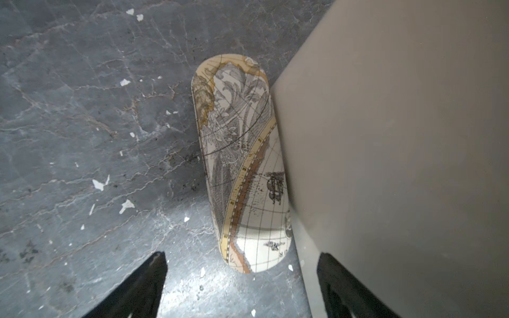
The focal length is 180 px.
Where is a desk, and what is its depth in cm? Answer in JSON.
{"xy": [82, 137], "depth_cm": 13.2}
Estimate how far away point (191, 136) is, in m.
0.153
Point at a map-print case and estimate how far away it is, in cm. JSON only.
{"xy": [242, 165], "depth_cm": 12.9}
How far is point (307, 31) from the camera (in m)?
0.187
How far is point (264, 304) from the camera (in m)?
0.169
